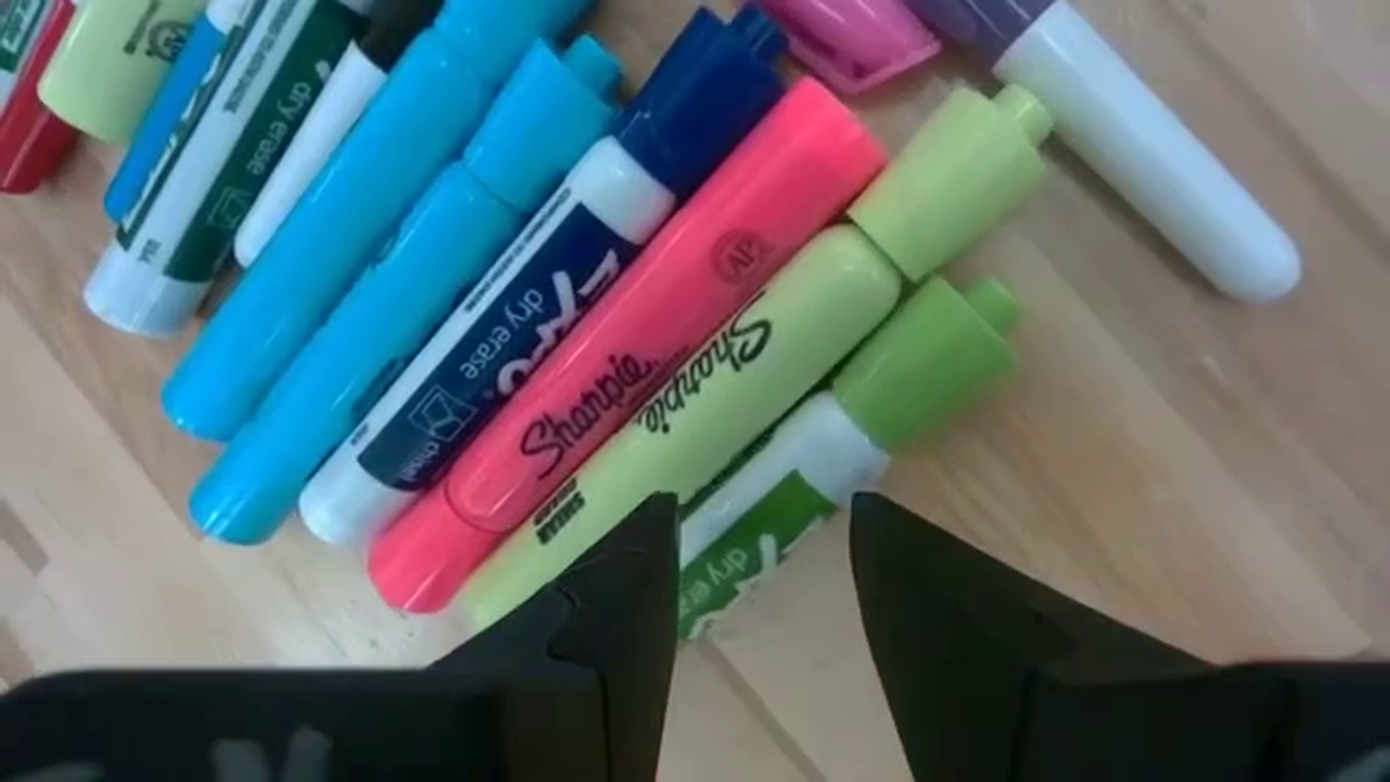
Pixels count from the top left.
the green cap at (930, 363) to the yellow-green highlighter at (717, 413) dist: 1.3 inches
the green cap at (930, 363) real-world length: 1.1 inches
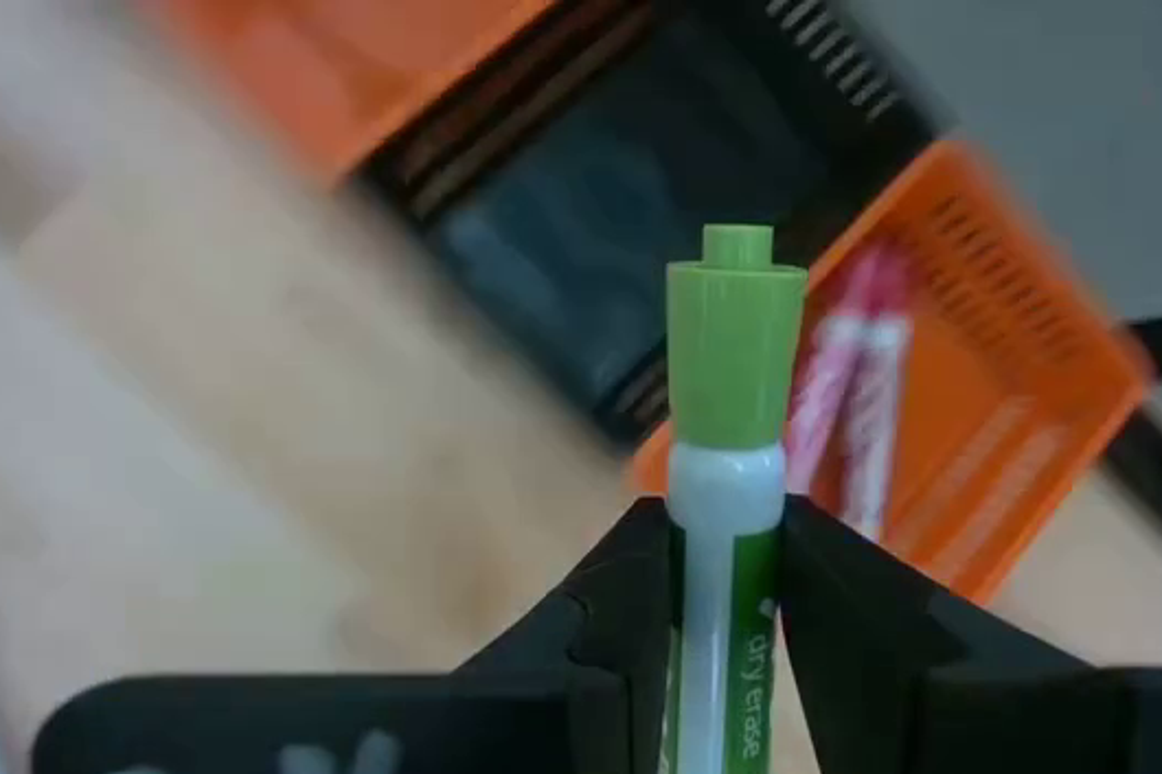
the green-capped marker at (731, 417) to the green cap at (733, 329) dist: 0.4 inches
